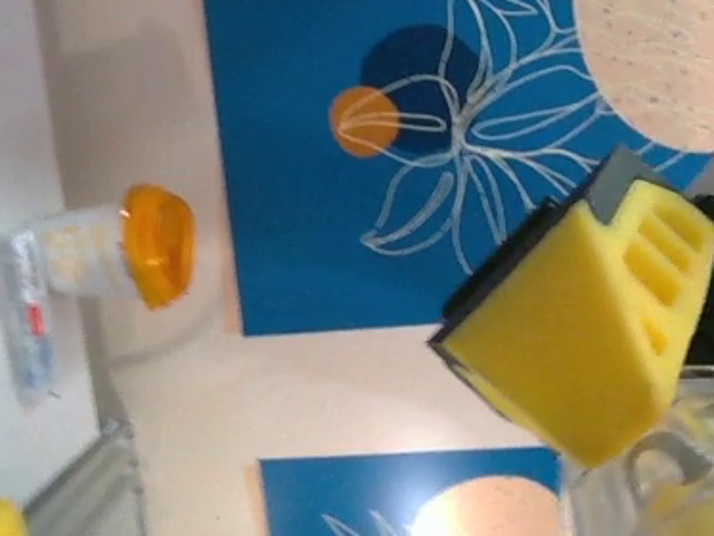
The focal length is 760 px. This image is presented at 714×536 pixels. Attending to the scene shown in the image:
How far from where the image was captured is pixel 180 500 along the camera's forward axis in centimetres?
75.6

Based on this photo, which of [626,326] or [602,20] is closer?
[626,326]

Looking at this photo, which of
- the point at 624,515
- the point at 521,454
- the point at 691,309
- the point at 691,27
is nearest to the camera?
the point at 624,515

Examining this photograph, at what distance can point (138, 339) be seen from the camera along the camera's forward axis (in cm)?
72.3

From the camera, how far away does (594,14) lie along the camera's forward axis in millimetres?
639

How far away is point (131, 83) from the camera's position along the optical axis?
26.60 inches

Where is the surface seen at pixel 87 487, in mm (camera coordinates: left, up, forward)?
(232, -188, 637)

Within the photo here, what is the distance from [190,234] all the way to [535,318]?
0.523 metres

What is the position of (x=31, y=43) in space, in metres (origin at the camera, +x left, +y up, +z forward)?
(0.266, 0.183, 0.596)

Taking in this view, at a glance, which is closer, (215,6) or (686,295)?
(686,295)

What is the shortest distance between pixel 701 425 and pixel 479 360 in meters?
0.033

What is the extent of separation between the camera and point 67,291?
1.912ft

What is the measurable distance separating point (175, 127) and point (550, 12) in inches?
13.55

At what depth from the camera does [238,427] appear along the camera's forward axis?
2.409 ft

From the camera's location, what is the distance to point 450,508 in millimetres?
733

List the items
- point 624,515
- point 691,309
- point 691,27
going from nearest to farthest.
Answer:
point 624,515 → point 691,309 → point 691,27

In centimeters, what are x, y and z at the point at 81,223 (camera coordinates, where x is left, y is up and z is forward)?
(20.8, 3.4, 55.6)

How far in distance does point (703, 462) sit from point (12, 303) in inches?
20.58

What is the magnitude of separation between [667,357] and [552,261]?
0.071 feet

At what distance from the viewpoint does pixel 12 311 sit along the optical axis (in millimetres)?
531

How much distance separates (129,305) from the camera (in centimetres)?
71.6

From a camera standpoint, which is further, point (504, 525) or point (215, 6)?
point (504, 525)

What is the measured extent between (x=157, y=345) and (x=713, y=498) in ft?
2.227
